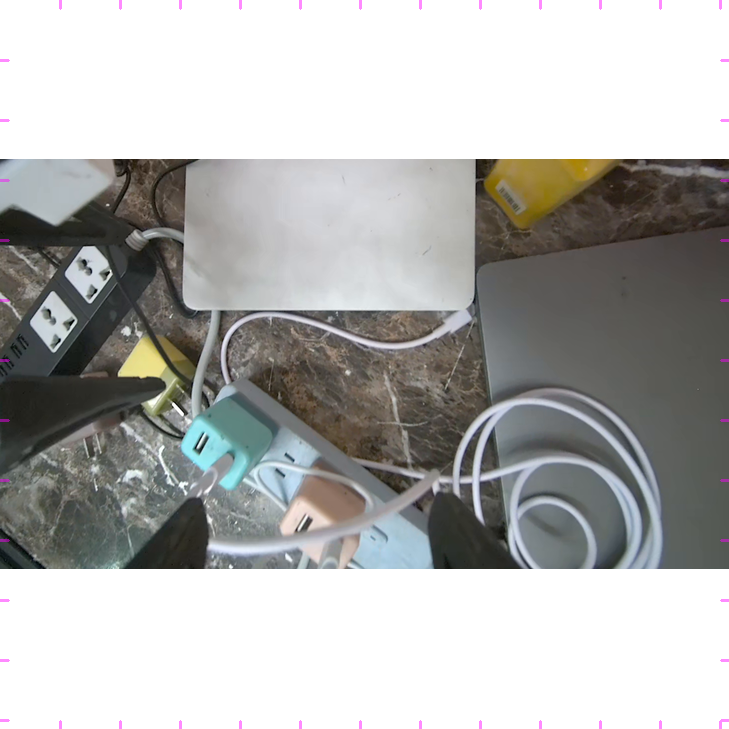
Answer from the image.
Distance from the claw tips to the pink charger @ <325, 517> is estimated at ninety-two millimetres.
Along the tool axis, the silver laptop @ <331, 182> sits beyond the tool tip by one hundred ninety-four millimetres.
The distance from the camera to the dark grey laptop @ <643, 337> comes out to two hundred four millimetres.
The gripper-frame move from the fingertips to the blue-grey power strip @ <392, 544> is forty-six millimetres to the right, one hundred twenty-eight millimetres down and seventy-two millimetres forward.
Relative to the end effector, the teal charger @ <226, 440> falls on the left.
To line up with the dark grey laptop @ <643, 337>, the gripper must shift right.
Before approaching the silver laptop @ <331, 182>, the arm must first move seven millimetres to the right and sixty-six millimetres up.
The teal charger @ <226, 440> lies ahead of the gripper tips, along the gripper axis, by seventy-five millimetres.
